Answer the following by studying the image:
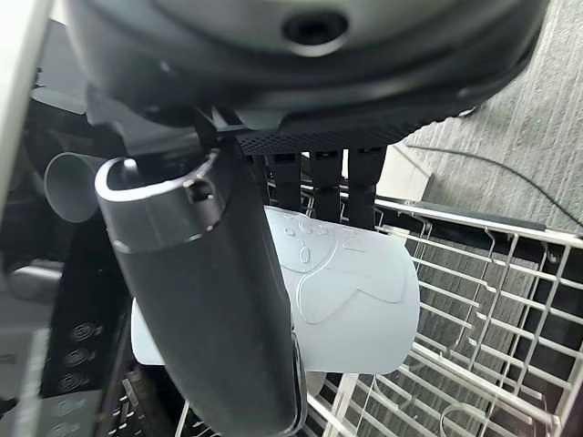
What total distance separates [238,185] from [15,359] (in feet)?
0.886

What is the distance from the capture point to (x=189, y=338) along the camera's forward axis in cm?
6.7

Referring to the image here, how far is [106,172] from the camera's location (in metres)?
0.060

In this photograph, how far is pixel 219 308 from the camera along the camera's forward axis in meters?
0.065

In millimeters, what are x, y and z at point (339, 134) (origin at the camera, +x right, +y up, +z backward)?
(14, 27, -81)

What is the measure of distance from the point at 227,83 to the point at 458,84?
4.0 cm

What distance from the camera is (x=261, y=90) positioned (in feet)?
0.158

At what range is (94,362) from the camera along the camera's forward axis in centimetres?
25.2

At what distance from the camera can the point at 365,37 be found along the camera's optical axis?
42 mm

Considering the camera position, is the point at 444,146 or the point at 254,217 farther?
the point at 444,146

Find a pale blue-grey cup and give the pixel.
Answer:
(351, 300)

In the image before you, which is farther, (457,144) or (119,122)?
(457,144)

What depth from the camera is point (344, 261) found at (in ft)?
0.392

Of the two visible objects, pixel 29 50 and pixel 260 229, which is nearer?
pixel 260 229

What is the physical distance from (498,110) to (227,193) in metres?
0.782

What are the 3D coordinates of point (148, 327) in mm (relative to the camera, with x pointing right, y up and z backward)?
(-35, -24, -68)

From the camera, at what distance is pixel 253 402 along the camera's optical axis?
0.257 feet

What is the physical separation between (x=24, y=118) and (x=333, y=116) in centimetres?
22.7
